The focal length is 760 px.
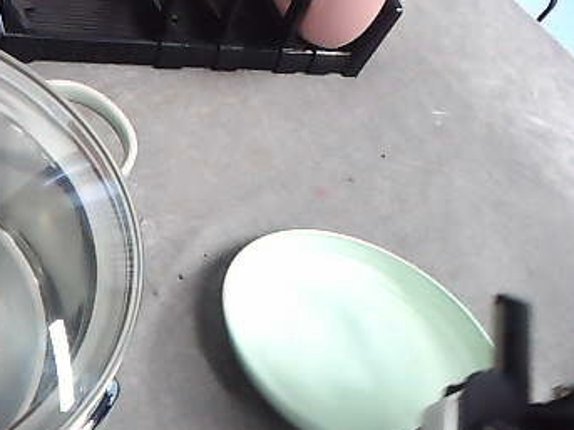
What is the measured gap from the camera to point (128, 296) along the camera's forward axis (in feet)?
1.078

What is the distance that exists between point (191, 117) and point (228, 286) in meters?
0.165

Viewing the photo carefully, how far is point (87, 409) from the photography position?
293 millimetres

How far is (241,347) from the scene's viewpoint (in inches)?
19.27

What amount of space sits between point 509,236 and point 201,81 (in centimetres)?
30.3

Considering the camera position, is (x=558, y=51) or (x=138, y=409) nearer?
(x=138, y=409)

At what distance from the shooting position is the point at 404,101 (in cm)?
74.8

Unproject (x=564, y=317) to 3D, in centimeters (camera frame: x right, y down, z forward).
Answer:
(23.3, 8.7, 66.5)

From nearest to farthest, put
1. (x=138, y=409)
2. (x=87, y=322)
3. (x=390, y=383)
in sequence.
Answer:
(x=87, y=322), (x=138, y=409), (x=390, y=383)

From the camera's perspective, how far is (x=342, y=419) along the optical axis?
1.648ft

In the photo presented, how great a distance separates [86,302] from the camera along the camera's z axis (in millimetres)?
343

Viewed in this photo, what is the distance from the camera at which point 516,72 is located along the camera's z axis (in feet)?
2.849

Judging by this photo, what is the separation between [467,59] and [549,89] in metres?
0.107

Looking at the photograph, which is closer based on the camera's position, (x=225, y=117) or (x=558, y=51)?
(x=225, y=117)

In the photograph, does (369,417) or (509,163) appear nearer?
(369,417)

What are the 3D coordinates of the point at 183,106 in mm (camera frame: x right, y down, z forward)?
(-84, -88, 613)

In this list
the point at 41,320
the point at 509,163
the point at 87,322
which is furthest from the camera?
the point at 509,163

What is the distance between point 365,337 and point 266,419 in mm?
112

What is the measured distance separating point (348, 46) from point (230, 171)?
0.184 metres

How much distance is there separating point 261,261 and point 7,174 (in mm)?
207

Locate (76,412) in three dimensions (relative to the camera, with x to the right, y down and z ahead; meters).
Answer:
(-0.083, 0.078, 0.289)

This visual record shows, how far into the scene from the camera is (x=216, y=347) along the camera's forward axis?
0.494 m

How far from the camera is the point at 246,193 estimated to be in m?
0.588
